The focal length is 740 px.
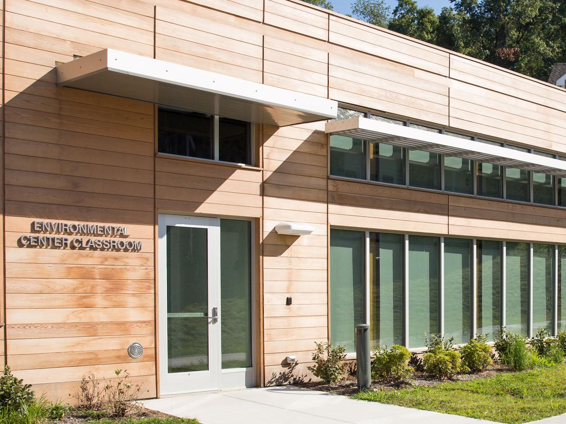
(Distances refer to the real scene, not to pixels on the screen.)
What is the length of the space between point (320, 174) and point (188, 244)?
9.21 feet

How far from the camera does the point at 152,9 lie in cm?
1002

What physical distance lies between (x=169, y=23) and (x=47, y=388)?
200 inches

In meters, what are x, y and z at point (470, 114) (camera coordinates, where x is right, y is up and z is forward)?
(3.77, 1.96, 15.11)

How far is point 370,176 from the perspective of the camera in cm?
1313

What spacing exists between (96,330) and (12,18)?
3901 mm

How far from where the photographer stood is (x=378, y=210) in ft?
42.8

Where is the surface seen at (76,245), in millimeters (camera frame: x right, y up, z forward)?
(-2551, -410, 9078)

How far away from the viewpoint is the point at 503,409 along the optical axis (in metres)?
9.59

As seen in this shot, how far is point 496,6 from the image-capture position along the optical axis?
4516cm

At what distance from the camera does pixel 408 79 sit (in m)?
13.9

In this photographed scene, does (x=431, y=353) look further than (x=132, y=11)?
Yes

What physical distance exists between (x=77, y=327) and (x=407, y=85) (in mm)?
7807

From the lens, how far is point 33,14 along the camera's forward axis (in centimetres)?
885

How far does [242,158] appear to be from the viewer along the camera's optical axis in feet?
36.9

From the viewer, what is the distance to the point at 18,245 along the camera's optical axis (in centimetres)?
853

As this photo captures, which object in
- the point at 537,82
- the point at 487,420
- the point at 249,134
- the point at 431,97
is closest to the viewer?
the point at 487,420

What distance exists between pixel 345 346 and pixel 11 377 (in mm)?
6137

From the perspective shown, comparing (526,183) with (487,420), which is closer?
(487,420)

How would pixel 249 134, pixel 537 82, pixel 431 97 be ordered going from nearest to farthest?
pixel 249 134 < pixel 431 97 < pixel 537 82

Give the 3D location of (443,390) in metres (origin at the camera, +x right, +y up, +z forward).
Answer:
(2.38, -2.65, 11.15)

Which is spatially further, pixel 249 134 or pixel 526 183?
pixel 526 183

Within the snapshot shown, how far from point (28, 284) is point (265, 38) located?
528cm
